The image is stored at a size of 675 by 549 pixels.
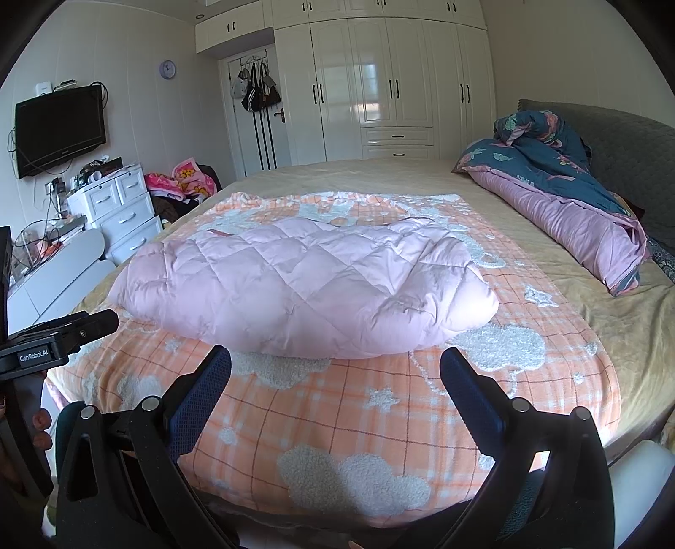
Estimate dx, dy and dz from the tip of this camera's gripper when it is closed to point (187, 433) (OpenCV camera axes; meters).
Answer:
(-0.051, 0.015, -0.065)

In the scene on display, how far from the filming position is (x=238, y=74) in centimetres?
244.8

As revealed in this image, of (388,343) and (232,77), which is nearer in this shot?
(388,343)

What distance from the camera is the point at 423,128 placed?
7.527 feet

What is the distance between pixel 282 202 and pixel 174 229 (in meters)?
0.442

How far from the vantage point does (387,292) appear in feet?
0.971

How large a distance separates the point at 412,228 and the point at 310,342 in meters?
0.269

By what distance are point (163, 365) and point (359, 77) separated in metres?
2.837

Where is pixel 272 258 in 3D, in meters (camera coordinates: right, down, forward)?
(-0.086, -0.027, 0.345)

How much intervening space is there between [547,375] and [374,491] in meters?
0.240

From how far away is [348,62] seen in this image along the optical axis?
197.3 cm

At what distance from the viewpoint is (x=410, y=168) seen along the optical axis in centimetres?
137.6

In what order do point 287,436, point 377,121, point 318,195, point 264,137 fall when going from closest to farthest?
1. point 287,436
2. point 318,195
3. point 377,121
4. point 264,137

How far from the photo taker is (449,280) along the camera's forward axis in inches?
10.19

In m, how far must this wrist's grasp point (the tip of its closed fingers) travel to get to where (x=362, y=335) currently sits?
0.139

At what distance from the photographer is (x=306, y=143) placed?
2532mm

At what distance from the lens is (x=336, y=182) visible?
1.148m

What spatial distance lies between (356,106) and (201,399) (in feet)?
9.336

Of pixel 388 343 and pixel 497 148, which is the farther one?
pixel 497 148

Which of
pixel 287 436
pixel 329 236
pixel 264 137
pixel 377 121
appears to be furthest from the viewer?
pixel 264 137

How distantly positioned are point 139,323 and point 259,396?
1.060 ft

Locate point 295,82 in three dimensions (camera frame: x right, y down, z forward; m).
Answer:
(-0.431, -2.056, 2.147)

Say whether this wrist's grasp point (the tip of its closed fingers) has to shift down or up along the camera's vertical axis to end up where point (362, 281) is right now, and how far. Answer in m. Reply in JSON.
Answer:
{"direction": "up", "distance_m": 0.033}

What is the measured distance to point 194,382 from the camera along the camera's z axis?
0.255ft

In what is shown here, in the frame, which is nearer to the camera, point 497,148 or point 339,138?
point 497,148

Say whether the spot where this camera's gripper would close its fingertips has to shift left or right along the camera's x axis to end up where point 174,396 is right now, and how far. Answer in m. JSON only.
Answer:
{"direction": "left", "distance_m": 0.056}

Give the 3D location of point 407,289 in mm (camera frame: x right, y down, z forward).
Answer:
(81, 13, 287)
